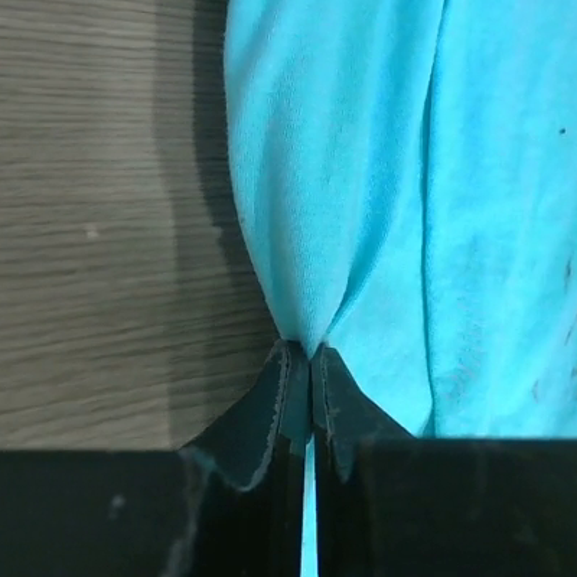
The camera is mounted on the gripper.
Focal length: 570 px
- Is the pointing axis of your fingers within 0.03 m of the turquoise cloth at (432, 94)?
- no
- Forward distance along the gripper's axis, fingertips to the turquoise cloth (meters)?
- about 0.087 m
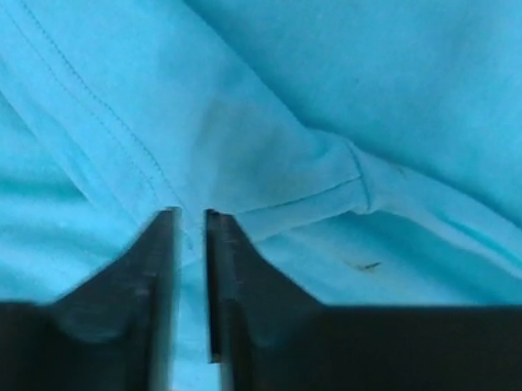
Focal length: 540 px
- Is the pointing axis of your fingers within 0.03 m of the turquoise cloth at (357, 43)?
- no
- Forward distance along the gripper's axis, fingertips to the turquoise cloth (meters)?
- about 0.042 m
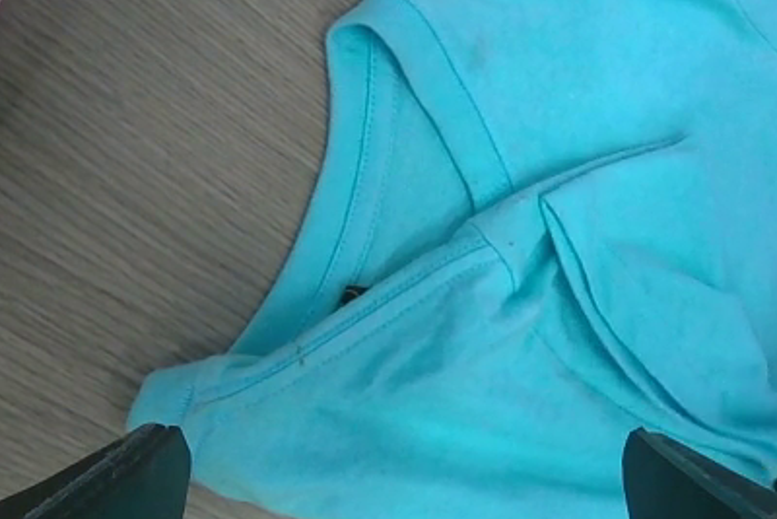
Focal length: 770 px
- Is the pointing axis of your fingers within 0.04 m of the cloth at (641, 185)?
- no
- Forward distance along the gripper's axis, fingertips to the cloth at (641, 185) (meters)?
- about 0.146 m
